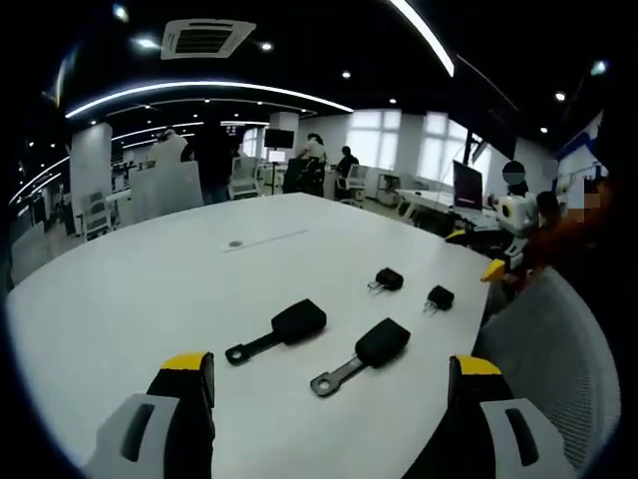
- Determine the distance from the spot at pixel (251, 193) to the spot at pixel (275, 140). [m]
- 1.2 meters.
- Figure out whether the spot at pixel (412, 151) or the spot at pixel (291, 226) is nearer the camera.
- The spot at pixel (291, 226).
- Compare the depth of the spot at pixel (420, 369) and the spot at pixel (316, 99). Which is farther?
- The spot at pixel (316, 99).
